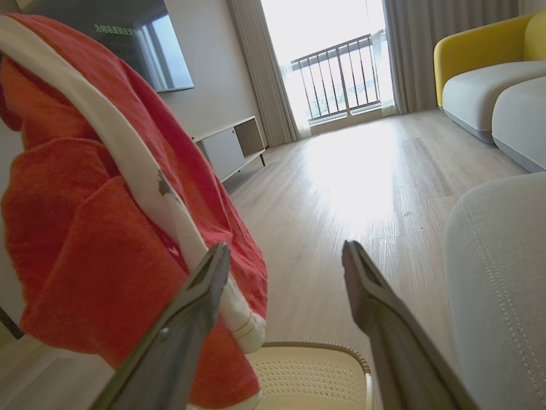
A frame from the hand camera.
Estimate the distance between the camera and the spot at pixel x=386, y=121.
a: 526 centimetres
b: 293 centimetres
b
Kindly provide the distance between the spot at pixel x=324, y=71 and the spot at pixel x=297, y=123.
a: 140 centimetres
b: 294 centimetres
c: 67 centimetres
c
Estimate how far from the lens the spot at pixel x=393, y=15 is.
a: 566 centimetres
b: 276 centimetres
b
Measure the straight-line distance from the spot at pixel x=294, y=291 to the spot at pixel x=517, y=288.
a: 72 centimetres
b: 36 centimetres
a
How far into the scene is the spot at pixel x=294, y=291, counting from the camera?
a: 21 centimetres
b: 94 centimetres
c: 45 centimetres
b
How much further from the lens than the spot at pixel x=517, y=288 is the spot at pixel x=439, y=225?
a: 73 centimetres
b: 102 centimetres
c: 202 centimetres
d: 144 centimetres
a
Camera-to-spot at pixel x=324, y=71 range?
a: 1328 centimetres
b: 2671 centimetres
c: 660 centimetres
d: 328 centimetres
d
